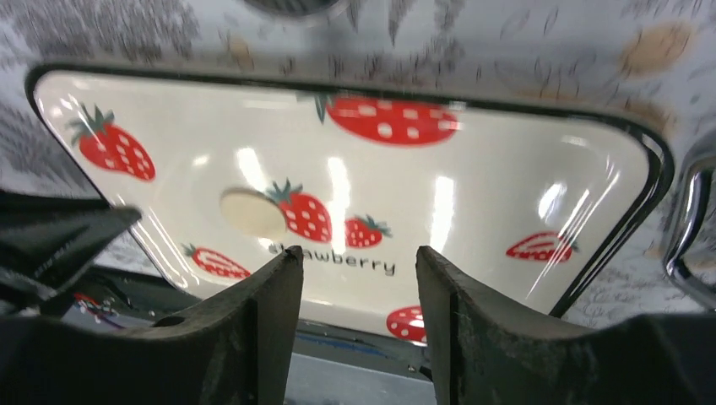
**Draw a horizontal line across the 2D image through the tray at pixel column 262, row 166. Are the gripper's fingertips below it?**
yes

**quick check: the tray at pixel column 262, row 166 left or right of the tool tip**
left

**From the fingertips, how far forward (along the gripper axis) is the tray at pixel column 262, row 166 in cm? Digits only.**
9.1

